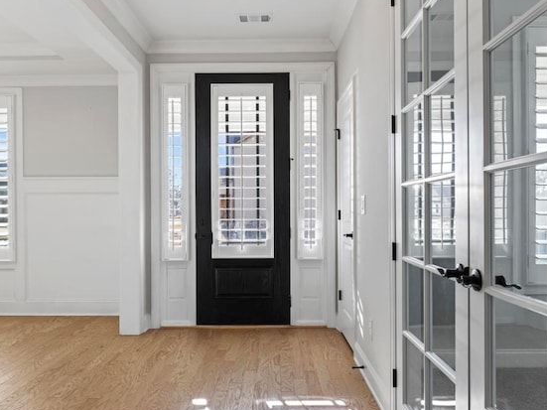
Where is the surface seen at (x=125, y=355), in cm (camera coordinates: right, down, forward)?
(-116, 118, 404)

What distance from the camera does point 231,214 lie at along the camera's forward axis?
4.99 metres

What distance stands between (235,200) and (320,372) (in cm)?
195

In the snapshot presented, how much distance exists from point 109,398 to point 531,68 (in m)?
2.88

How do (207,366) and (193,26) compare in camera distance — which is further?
(193,26)

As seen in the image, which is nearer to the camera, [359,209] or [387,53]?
[387,53]

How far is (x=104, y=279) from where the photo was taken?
18.1 feet

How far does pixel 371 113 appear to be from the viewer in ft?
10.9

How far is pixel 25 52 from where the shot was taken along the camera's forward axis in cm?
497

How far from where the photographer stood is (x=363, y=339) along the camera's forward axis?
11.9 ft

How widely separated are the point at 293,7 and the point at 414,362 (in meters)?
2.96

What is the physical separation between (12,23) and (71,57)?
814 millimetres

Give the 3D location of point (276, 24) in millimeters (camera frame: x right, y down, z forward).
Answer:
(26, -1579, 4531)

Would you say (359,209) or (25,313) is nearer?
(359,209)

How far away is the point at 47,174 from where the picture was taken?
18.1 feet

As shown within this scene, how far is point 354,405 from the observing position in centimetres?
301

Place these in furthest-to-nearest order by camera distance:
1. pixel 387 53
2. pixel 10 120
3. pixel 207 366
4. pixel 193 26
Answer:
pixel 10 120, pixel 193 26, pixel 207 366, pixel 387 53

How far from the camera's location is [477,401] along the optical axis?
63.6 inches

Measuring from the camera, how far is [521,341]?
4.47 feet

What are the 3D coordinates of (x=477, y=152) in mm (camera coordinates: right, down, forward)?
(636, -165, 1630)

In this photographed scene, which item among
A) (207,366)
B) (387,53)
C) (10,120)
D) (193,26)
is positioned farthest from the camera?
(10,120)

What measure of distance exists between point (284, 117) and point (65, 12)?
90.8 inches

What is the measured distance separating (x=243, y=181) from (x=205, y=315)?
4.44ft
